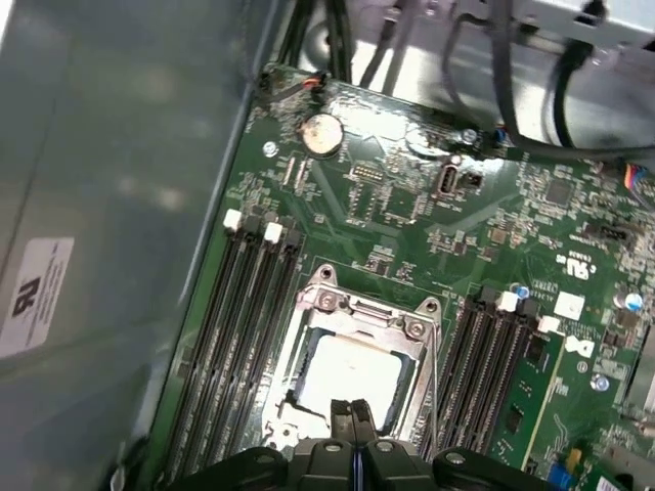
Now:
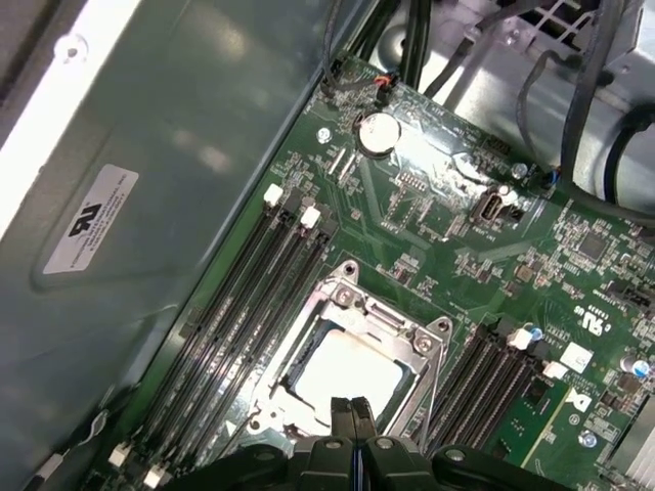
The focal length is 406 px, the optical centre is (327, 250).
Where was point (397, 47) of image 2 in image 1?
[323, 45]
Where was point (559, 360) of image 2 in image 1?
[552, 312]
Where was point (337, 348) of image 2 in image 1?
[332, 352]
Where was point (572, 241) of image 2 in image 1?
[538, 193]
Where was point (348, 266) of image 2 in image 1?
[324, 270]
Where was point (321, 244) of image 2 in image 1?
[292, 256]
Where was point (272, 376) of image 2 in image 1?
[277, 395]
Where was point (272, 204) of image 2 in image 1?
[234, 228]
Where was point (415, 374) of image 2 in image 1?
[414, 361]
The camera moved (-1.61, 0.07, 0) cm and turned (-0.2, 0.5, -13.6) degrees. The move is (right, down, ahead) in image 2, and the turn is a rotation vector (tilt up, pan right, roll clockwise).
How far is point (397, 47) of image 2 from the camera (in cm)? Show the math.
Match in image 1: (323, 45)
Lens distortion: small
Corrected for the turn = (323, 45) rotated by (0.2, -0.5, 13.6) degrees = (368, 48)
Shift in x = 368 - 397 = -29 px
Pixels from centre = 368 - 327 = 41 px
Depth = (focal length * move right - pixels from centre * move ahead) / shift = (406 * (-1.61) - 41 * 0) / (-29) = (-653.66 - 0) / (-29) = -653.66 / (-29) = 22.5 cm
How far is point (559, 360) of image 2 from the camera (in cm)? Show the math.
Match in image 1: (552, 312)
Lens distortion: small
Corrected for the turn = (552, 312) rotated by (0.2, -0.5, 13.6) degrees = (527, 361)
Shift in x = 527 - 559 = -32 px
Pixels from centre = 527 - 327 = 200 px
Depth = (focal length * move right - pixels from centre * move ahead) / shift = (406 * (-1.61) - 200 * 0) / (-32) = (-653.66 - 0) / (-32) = -653.66 / (-32) = 20.4 cm
